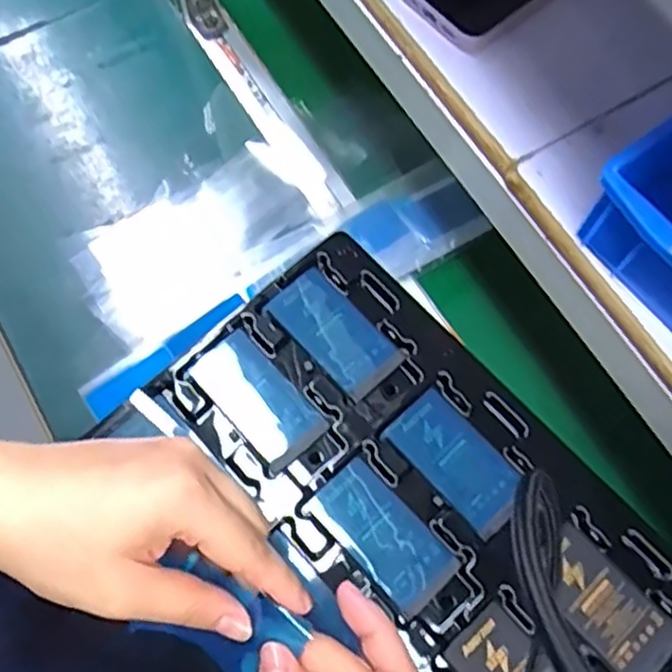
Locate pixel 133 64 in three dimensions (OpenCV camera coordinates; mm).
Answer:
(-197, -265, 684)

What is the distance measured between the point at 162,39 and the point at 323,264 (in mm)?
388

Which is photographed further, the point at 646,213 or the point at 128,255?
the point at 128,255

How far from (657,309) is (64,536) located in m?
0.30

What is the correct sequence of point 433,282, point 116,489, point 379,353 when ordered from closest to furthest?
point 116,489, point 379,353, point 433,282

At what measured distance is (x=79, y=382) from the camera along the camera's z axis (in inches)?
23.06

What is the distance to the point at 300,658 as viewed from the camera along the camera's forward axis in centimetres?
28.8

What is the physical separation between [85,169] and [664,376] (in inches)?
20.42

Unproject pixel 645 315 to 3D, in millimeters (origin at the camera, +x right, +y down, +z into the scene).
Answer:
(163, -11, 369)

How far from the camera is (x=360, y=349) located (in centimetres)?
42.6

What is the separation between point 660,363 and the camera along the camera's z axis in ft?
1.21

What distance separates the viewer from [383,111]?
2.080 feet

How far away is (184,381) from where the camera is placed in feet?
1.36

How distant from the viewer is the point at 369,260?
1.453ft

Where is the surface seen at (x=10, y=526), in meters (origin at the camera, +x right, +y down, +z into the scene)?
(-0.118, 0.069, 0.254)

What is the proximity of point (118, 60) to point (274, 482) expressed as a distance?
19.34 inches

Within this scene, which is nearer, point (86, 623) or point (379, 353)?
point (86, 623)

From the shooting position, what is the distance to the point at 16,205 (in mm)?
632

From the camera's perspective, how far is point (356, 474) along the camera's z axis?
1.308 feet

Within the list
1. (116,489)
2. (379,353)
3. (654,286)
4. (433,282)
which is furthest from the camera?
(433,282)

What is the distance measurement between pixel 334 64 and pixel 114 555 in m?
0.51

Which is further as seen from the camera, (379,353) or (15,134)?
(15,134)

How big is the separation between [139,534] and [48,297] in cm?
40.4
